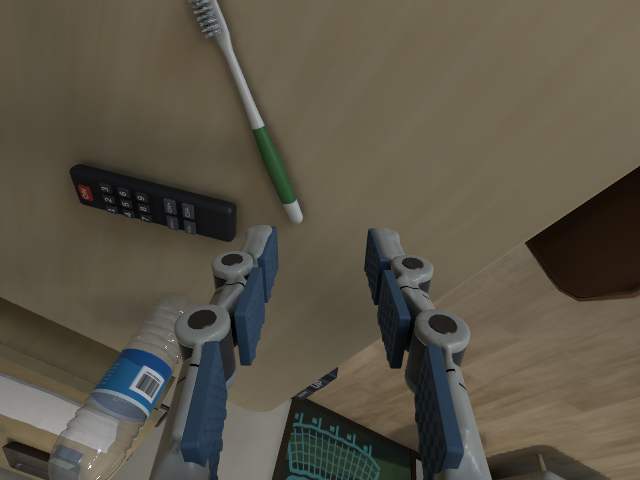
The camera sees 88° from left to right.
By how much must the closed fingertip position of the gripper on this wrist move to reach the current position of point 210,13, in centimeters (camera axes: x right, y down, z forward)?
(-7.2, -15.9, 7.6)

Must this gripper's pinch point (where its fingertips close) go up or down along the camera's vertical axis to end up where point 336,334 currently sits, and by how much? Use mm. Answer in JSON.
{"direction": "down", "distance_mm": 108}

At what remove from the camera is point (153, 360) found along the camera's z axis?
0.36 metres

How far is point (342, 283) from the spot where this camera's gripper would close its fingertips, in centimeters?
23.0

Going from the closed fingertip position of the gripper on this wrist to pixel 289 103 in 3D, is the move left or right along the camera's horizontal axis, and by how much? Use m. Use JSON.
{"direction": "left", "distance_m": 0.024}

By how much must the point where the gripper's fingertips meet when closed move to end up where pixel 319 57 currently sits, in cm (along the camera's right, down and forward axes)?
(-0.1, -13.9, 9.2)

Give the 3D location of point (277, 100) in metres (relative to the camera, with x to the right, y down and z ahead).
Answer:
(-0.032, -0.107, 0.255)

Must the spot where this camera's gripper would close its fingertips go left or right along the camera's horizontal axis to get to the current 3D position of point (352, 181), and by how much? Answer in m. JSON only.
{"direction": "right", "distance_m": 0.027}

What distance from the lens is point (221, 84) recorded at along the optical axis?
25.5 centimetres

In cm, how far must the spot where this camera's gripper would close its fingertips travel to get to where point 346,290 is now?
23.8

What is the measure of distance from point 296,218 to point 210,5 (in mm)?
170

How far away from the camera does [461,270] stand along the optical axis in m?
0.32

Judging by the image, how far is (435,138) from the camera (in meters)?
0.25

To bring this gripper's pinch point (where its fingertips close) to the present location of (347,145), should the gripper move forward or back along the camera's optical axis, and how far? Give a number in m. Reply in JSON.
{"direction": "forward", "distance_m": 0.127}

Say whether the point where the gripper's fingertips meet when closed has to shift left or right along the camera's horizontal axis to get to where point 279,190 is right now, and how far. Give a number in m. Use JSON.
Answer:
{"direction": "left", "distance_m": 0.036}

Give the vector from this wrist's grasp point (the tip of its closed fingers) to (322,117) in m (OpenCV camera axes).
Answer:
(0.001, -0.107, 0.117)

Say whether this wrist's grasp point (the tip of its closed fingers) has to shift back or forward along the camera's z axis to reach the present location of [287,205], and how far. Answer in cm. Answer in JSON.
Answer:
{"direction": "forward", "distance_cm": 16.3}

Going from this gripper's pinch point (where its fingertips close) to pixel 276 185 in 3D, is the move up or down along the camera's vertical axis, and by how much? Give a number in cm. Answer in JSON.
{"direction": "up", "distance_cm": 6.0}
